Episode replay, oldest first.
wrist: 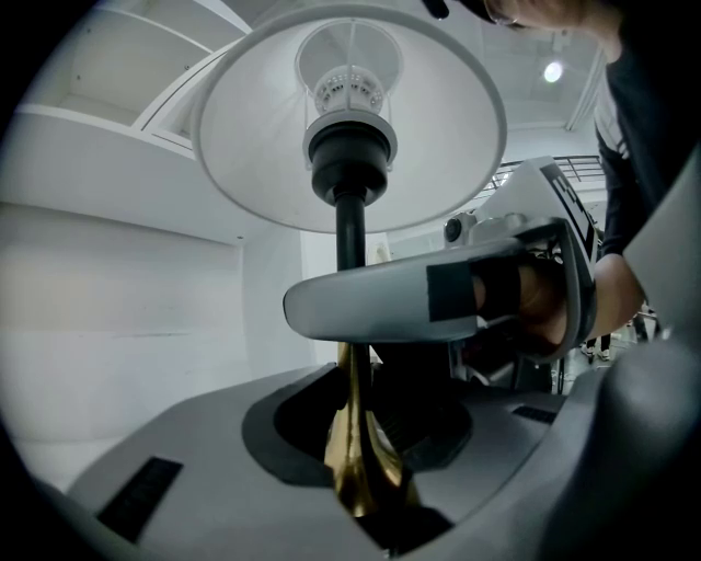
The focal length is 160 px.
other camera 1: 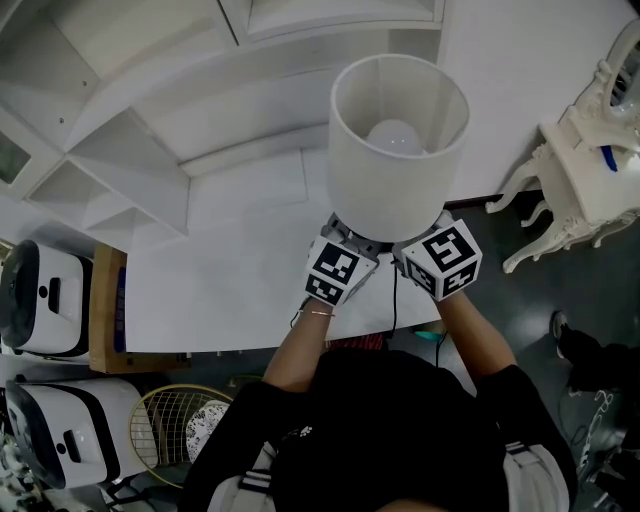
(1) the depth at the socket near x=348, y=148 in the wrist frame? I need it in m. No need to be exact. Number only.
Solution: 0.08
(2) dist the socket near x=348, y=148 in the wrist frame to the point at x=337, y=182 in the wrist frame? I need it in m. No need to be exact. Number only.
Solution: 0.02
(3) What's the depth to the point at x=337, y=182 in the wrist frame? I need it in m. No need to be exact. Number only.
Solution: 0.09
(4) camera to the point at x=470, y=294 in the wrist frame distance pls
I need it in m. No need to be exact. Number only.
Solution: 0.04
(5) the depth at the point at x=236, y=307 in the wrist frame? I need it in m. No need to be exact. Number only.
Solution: 0.38
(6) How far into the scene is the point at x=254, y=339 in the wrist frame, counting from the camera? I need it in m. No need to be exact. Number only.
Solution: 0.35
